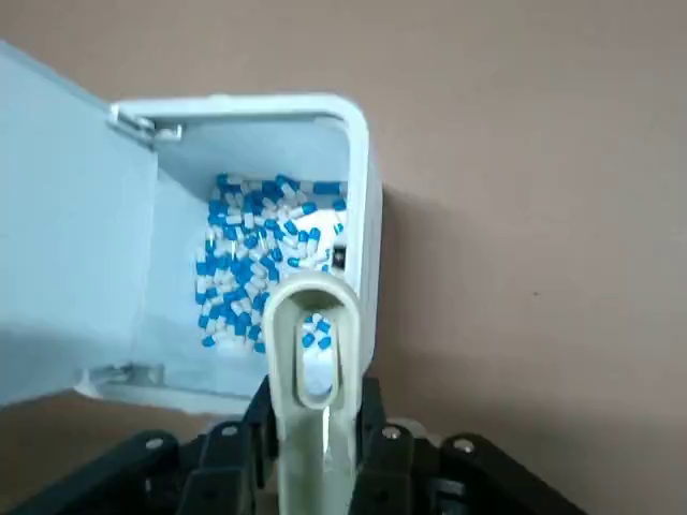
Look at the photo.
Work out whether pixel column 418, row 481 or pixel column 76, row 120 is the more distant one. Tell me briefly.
Pixel column 76, row 120 sits farther back.
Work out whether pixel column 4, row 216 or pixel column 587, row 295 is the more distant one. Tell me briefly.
Pixel column 587, row 295 sits farther back.
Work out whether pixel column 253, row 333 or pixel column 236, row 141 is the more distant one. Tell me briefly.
Pixel column 253, row 333 sits farther back.
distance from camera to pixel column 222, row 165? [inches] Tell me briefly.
Roughly 11.1 inches from the viewpoint.
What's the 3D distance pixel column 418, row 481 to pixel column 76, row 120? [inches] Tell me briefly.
Somewhere around 7.8 inches.
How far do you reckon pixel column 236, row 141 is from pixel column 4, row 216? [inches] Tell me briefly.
That's roughly 4.6 inches.
